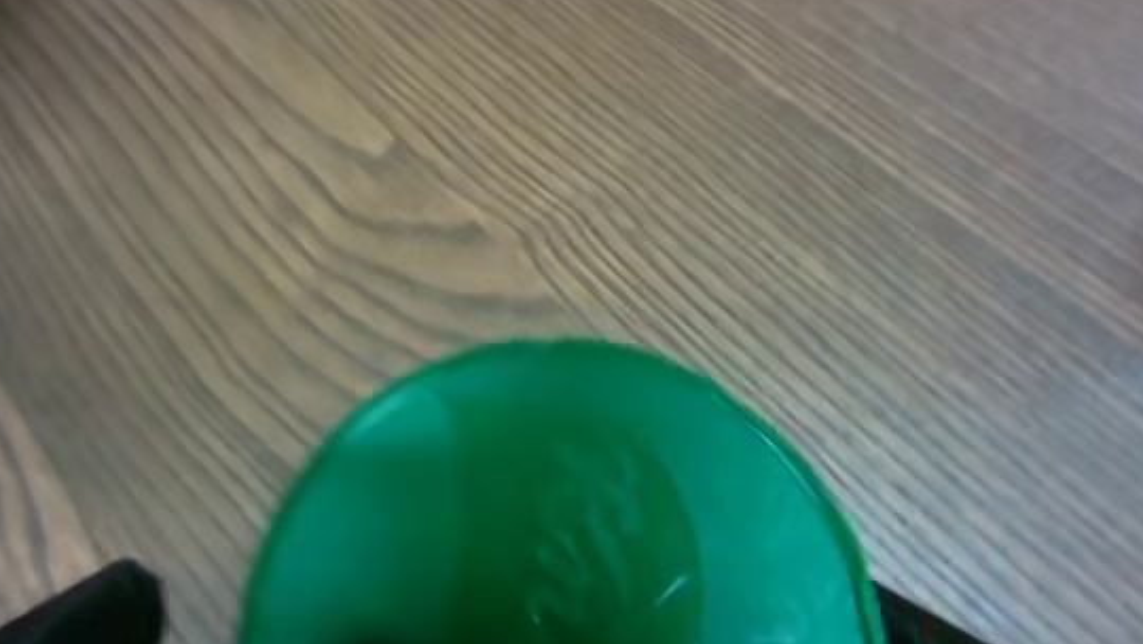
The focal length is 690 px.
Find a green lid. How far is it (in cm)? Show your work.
Pixel: (561, 556)
Opposite edges: (269, 537), (851, 537)
Size in pixels = 851 − 269 = 582 px
Real size ≈ 5.9 cm
Depth = focal length × real size ÷ size in pixels = 690 × 5.9 ÷ 582 = 7.0 cm
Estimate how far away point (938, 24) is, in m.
0.199
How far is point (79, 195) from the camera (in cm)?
19.9
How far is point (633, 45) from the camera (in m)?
0.204
